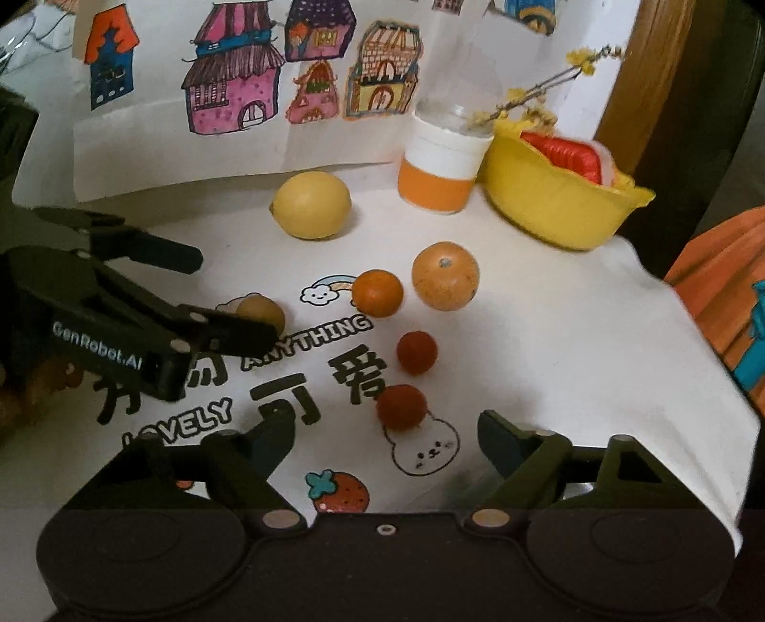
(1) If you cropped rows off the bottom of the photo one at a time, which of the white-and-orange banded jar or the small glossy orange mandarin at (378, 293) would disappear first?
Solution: The small glossy orange mandarin.
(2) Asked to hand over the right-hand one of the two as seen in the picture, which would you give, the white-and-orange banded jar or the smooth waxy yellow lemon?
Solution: The white-and-orange banded jar.
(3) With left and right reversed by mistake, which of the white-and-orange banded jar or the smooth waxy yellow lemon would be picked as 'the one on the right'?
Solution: The smooth waxy yellow lemon.
